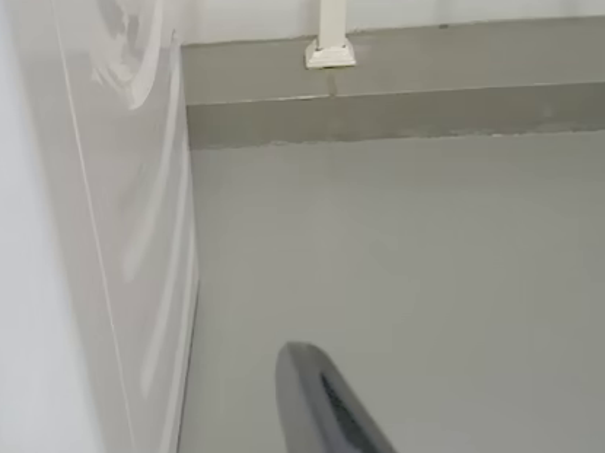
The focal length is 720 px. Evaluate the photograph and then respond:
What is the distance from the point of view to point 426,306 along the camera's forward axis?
2.693ft

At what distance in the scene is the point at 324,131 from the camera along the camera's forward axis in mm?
1137

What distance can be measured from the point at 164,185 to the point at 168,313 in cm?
10.3

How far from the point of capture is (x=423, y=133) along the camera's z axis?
1.145m

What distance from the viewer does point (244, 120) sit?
1.123 m

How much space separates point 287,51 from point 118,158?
90.9 cm

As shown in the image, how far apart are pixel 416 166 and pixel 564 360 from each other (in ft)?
1.325

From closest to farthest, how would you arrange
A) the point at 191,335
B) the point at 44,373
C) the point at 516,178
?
1. the point at 44,373
2. the point at 191,335
3. the point at 516,178

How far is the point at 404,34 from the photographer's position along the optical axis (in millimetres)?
1325

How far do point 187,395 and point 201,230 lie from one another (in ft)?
1.008

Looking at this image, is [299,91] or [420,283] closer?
[420,283]

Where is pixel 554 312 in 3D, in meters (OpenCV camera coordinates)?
(0.250, 0.092, 0.814)

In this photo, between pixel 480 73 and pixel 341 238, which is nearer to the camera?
pixel 341 238

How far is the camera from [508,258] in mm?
897

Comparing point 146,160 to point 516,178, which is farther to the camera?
point 516,178

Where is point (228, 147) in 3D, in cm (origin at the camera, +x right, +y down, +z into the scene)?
(-11.7, -12.1, 114.3)

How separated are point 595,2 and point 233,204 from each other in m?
0.726

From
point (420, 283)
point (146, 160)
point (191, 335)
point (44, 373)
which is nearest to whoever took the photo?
point (44, 373)

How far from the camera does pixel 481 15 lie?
1.346 metres

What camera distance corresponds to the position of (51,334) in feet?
0.995

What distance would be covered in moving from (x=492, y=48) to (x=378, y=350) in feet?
2.192

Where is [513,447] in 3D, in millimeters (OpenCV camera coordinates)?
(176, 191, 657)

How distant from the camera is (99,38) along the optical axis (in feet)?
1.170
